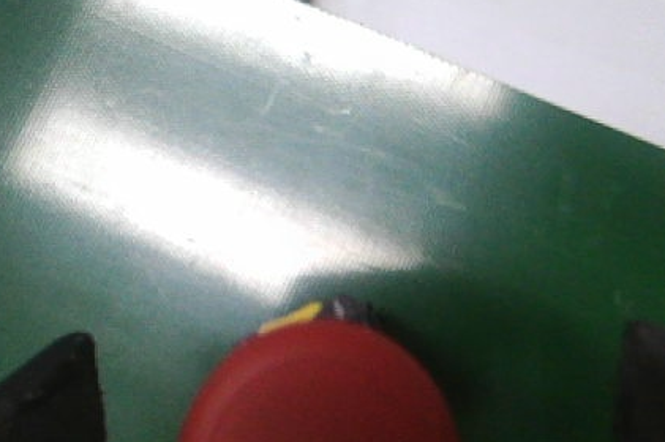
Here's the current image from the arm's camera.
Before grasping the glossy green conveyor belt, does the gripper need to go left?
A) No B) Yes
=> B
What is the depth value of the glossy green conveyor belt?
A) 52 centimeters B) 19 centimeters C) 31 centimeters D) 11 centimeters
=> B
